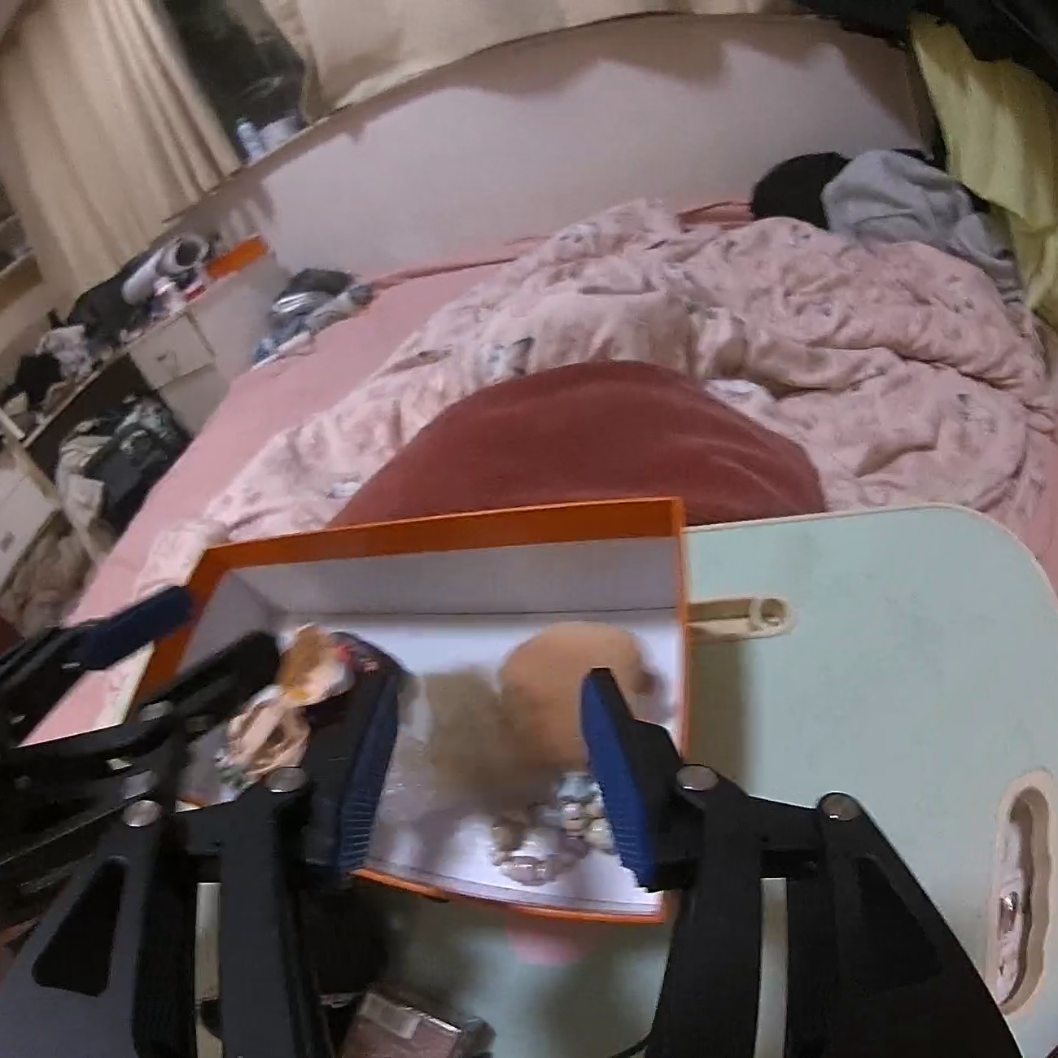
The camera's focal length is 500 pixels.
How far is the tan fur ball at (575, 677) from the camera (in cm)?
18.6
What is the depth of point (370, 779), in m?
0.082
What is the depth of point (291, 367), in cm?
113.9
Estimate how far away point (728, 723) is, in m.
0.171
